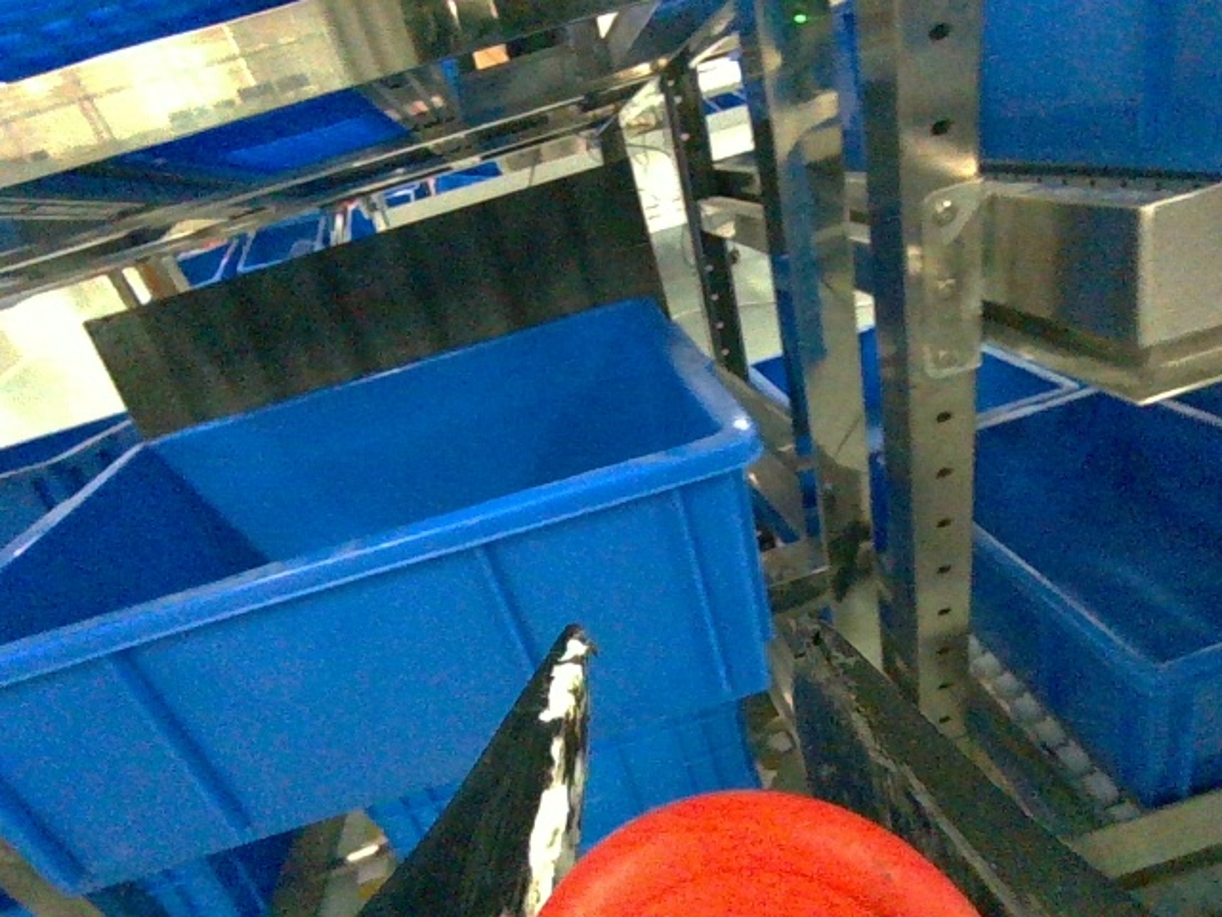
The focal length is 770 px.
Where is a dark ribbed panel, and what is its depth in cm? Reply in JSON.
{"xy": [382, 306], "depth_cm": 66.4}
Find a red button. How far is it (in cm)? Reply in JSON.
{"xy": [764, 860], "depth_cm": 6.7}
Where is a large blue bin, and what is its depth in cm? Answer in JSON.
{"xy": [411, 554], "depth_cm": 36.1}
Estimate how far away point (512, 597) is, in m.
0.388
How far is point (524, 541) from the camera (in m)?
0.375
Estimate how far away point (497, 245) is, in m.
0.657
